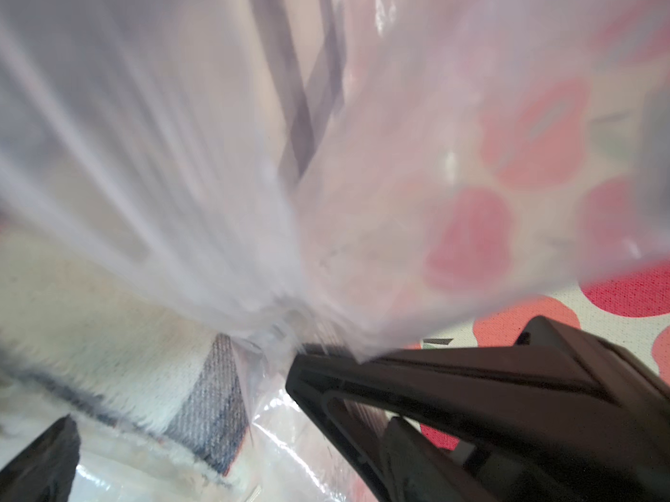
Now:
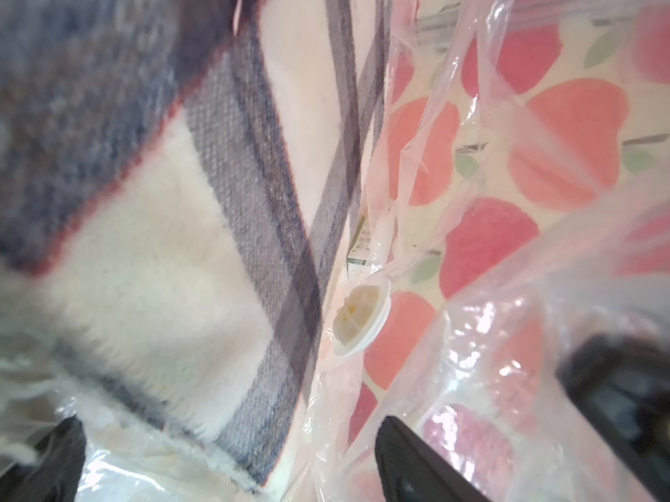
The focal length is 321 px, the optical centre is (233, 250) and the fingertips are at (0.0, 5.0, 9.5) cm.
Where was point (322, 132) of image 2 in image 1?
[262, 137]
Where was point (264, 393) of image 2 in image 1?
[215, 386]
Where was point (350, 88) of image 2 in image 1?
[296, 94]
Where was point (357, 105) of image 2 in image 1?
[307, 108]
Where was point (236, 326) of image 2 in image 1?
[170, 324]
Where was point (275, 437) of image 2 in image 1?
[233, 428]
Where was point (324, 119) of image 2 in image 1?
[263, 124]
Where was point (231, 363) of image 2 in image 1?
[170, 359]
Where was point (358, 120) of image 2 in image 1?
[310, 122]
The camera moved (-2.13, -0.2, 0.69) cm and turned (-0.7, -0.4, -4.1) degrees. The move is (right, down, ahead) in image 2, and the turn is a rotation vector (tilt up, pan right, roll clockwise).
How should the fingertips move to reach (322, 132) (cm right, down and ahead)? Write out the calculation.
Same point in image 1: (262, 137)
Lens distortion: small
Corrected for the turn = (262, 137) rotated by (0.7, 0.4, 4.1) degrees = (273, 135)
Disparity in x = 273 − 322 = -49 px
Pixels from centre = 273 − 233 = 40 px
Depth = (focal length × move right − pixels from centre × move ahead) / disparity = (321 × (-2.13) − 40 × 0.69) / (-49) = (-683.73 − 27.6) / (-49) = -711.33 / (-49) = 14.5 cm
Right of the camera ≈ 4.0 cm
Down from the camera ≈ -5.0 cm
Offset = (right, down, depth) − fingertips = (4.0, -5.0, 14.5) − (0.0, 5.0, 9.5) = (4.0, -10.0, 5.0) cm
Between the fingers? no
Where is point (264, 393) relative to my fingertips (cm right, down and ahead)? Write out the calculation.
Same point in image 1: (215, 386)
Lens distortion: small
Corrected for the turn = (215, 386) rotated by (0.7, 0.4, 4.1) degrees = (208, 380)
Disparity in x = 208 − 264 = -56 px
Pixels from centre = 208 − 233 = -25 px
Depth = (focal length × move right − pixels from centre × move ahead) / disparity = (321 × (-2.13) − (-25) × 0.69) / (-56) = (-683.73 − (-17.25)) / (-56) = -666.48 / (-56) = 11.9 cm
Right of the camera ≈ 1.2 cm
Down from the camera ≈ 5.0 cm
Offset = (right, down, depth) − fingertips = (1.2, 5.0, 11.9) − (0.0, 5.0, 9.5) = (1.2, 0.0, 2.4) cm
Between the fingers? no
